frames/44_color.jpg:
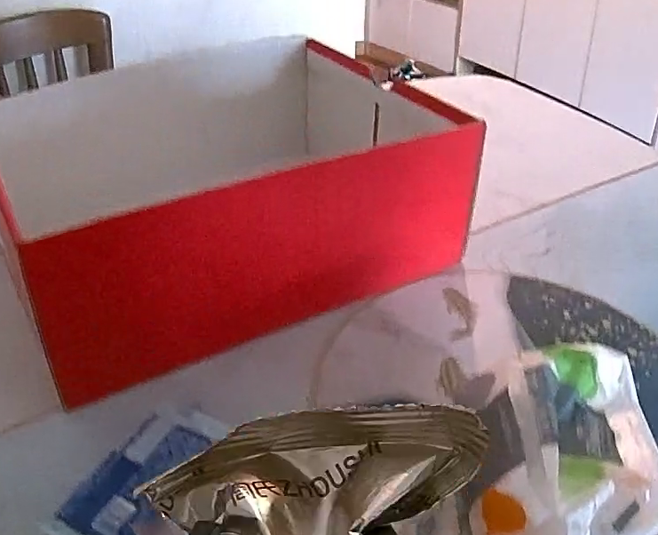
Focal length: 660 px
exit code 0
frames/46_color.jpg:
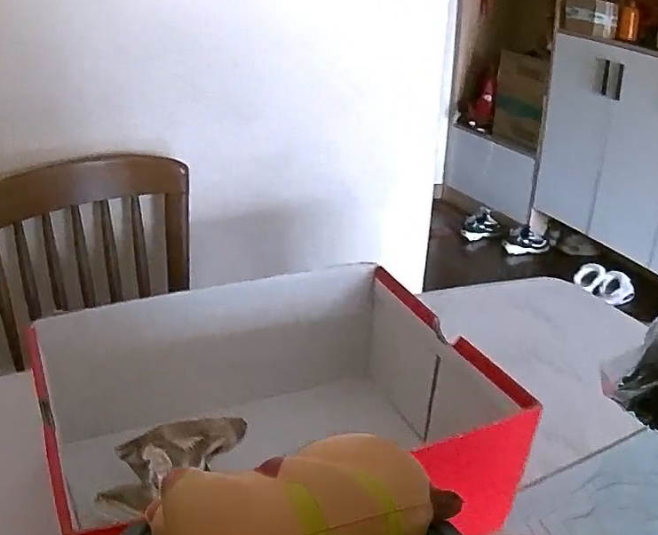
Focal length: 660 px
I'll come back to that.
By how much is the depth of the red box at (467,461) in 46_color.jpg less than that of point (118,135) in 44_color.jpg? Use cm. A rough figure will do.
12
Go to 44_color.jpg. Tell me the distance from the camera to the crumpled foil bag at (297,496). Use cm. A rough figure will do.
14
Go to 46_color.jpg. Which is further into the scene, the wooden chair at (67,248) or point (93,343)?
wooden chair at (67,248)
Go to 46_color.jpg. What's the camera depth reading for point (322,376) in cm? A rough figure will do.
56
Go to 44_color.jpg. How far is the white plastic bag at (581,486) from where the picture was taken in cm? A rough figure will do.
24
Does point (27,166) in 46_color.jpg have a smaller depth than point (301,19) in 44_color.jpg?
Yes
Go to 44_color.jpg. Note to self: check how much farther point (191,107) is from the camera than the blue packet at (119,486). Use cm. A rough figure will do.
23
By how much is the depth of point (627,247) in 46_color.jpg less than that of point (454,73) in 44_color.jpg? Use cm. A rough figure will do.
46
